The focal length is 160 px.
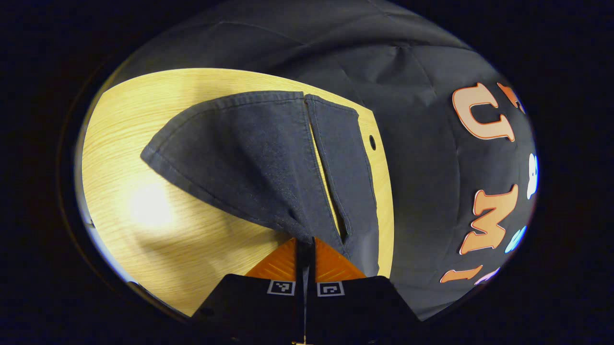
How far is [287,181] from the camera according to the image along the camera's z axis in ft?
0.629

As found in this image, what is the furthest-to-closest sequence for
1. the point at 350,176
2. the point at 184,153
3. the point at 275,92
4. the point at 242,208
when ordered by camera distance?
the point at 350,176 → the point at 275,92 → the point at 242,208 → the point at 184,153

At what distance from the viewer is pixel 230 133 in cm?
14.8

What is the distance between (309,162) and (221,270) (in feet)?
0.703

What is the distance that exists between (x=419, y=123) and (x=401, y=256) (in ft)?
2.565

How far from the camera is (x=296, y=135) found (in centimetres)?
22.5

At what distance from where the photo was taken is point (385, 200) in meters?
0.586

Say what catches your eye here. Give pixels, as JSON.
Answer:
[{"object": "pale wooden table", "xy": [144, 225]}]

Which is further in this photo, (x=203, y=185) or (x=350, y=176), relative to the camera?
(x=350, y=176)

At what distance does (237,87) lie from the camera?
16.5 cm

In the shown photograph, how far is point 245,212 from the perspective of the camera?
0.158m

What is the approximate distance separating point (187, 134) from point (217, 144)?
0.036m

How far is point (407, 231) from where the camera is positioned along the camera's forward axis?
0.612 metres

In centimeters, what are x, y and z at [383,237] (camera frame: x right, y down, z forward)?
(32.6, 29.7, 53.9)

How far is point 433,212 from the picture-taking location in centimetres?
50.8

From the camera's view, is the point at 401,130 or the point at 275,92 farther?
the point at 401,130

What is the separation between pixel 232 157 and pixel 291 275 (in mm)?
138

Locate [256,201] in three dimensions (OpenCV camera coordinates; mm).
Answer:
(-57, 34, 166)
